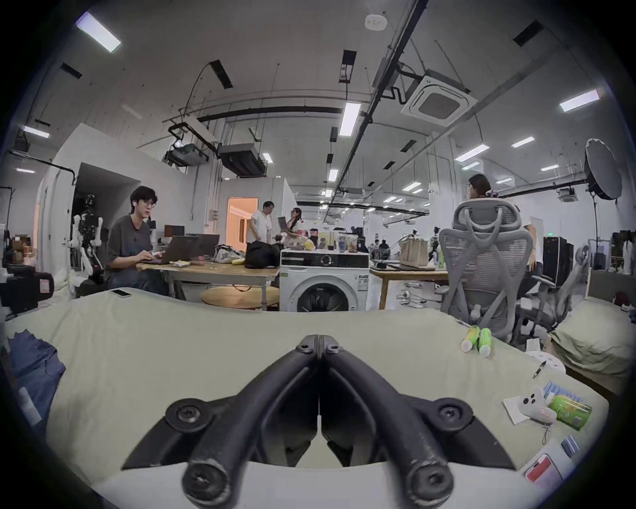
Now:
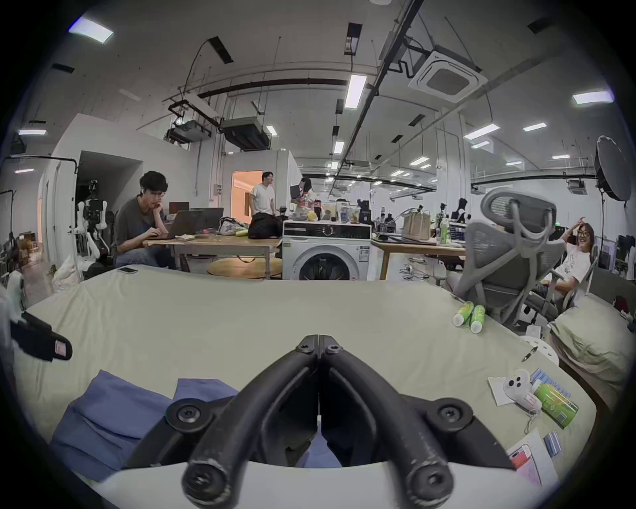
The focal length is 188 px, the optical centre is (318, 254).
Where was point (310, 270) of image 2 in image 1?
[307, 299]
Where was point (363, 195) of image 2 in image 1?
[356, 221]
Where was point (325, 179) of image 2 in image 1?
[319, 207]
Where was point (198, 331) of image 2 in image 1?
[194, 367]
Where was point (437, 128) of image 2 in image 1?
[429, 153]
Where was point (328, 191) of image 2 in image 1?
[322, 218]
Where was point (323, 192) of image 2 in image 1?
[317, 220]
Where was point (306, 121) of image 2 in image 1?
[301, 149]
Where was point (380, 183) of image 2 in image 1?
[373, 209]
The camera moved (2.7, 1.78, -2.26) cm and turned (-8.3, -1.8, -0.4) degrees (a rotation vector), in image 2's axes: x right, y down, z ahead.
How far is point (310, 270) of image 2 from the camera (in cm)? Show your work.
Same point in image 1: (307, 299)
Lens distortion: small
Corrected for the turn = (307, 299) rotated by (8.3, 1.8, 0.4) degrees = (313, 271)
Parallax in x = 313 − 310 = 3 px, too small to triangulate
Depth ≈ 128.0 cm
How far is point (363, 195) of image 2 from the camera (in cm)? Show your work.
Same point in image 1: (356, 221)
Lens distortion: small
Corrected for the turn = (356, 221) rotated by (8.3, 1.8, 0.4) degrees = (364, 192)
Parallax in y = 192 − 195 = -3 px, too small to triangulate
Depth ≈ 753.2 cm
